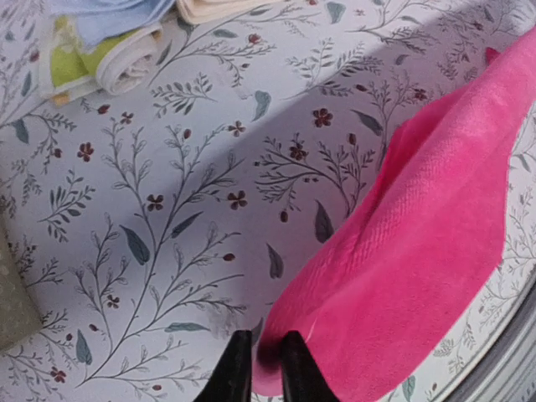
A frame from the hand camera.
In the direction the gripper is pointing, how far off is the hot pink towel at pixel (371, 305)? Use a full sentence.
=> For the fingertips to be even with the hot pink towel at pixel (371, 305), the arm must advance 0.073 m.
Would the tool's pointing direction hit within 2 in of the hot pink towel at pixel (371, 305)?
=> no
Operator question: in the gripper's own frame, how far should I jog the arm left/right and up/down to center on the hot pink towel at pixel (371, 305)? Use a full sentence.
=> To center the hot pink towel at pixel (371, 305) on the tool axis, the gripper moves 0.076 m to the right and 0.064 m down.
